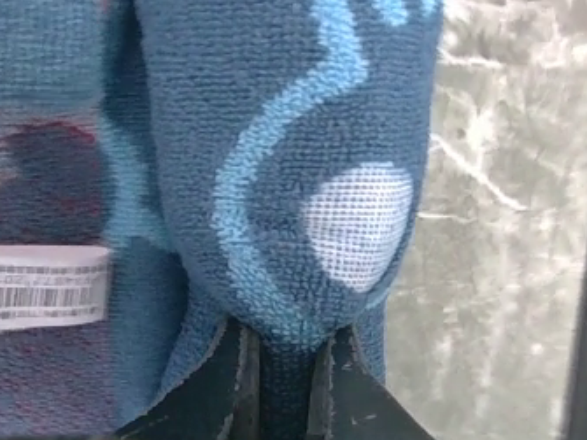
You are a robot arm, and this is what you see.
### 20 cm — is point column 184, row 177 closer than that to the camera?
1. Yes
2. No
1

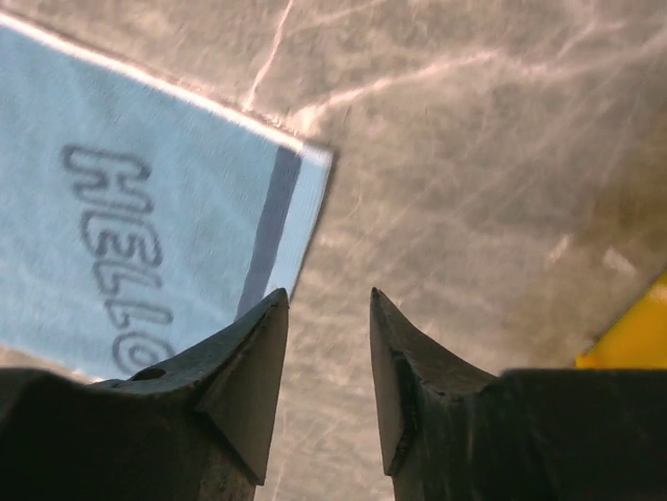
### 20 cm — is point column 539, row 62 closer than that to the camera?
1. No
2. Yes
2

